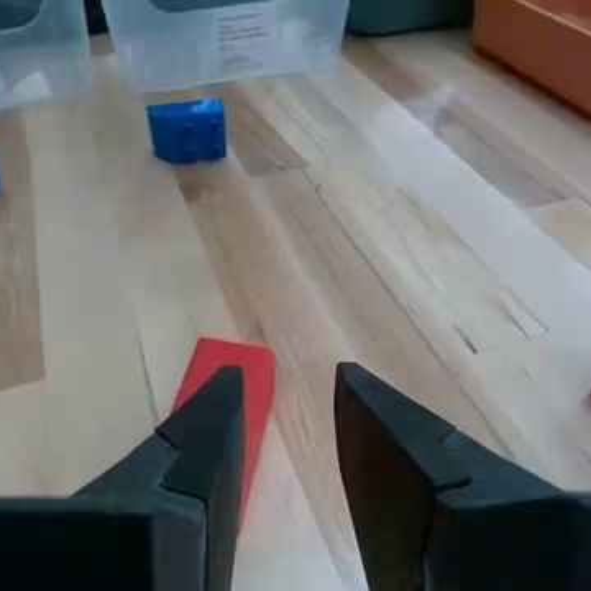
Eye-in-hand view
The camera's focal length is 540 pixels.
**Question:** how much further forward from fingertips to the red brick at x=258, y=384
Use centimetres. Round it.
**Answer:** 7

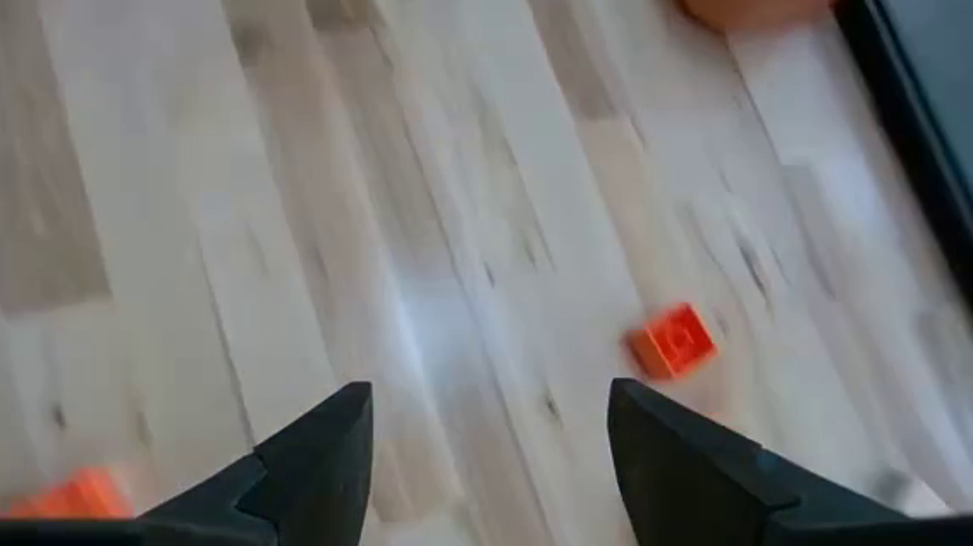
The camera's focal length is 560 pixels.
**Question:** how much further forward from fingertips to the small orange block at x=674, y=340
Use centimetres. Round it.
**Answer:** 18

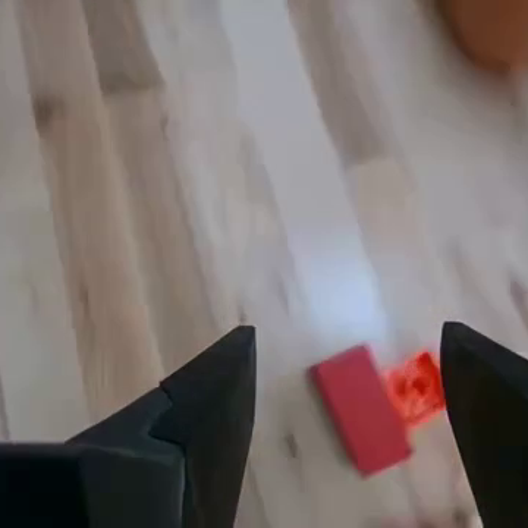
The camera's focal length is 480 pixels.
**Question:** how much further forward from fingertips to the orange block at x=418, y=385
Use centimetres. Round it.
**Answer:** 12

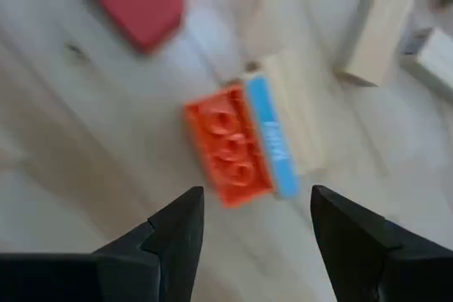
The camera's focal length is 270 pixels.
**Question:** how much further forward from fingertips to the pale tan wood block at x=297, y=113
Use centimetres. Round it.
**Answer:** 8

